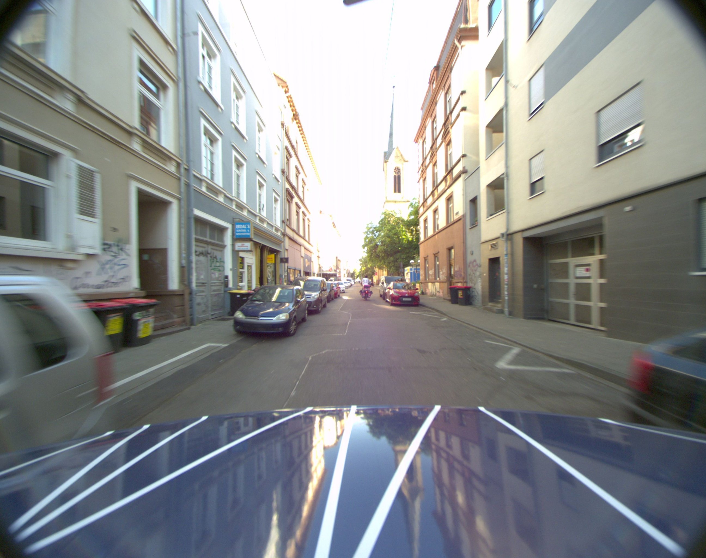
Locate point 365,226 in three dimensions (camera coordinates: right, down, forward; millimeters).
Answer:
(1683, -8298, 37380)

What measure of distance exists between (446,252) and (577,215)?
33.6 feet

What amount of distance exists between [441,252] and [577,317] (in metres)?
9.87

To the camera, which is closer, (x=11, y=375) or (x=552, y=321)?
(x=11, y=375)

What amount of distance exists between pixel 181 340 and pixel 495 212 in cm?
1344

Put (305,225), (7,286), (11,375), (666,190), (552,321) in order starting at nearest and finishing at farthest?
(11,375) → (7,286) → (666,190) → (552,321) → (305,225)

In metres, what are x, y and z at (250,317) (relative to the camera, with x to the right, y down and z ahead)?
(-2.74, 0.94, 6.56)

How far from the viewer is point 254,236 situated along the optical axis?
520 inches

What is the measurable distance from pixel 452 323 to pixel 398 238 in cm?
2905

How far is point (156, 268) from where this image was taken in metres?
7.37

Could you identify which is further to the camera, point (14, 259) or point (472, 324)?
point (472, 324)

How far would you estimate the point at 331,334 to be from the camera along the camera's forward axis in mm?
7759

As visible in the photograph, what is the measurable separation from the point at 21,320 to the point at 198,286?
834cm

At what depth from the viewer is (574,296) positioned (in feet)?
26.5

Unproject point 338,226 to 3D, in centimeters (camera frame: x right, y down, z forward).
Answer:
(-434, -1478, 6664)

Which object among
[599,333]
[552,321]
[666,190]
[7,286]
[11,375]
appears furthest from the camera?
[552,321]

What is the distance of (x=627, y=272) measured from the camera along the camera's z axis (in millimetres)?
5700

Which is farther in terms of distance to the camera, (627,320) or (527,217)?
(527,217)

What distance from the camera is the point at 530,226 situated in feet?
29.2

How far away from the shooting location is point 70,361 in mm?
1617

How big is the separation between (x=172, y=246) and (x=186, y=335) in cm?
270

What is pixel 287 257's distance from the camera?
63.5 feet

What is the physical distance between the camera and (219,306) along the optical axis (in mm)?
10237
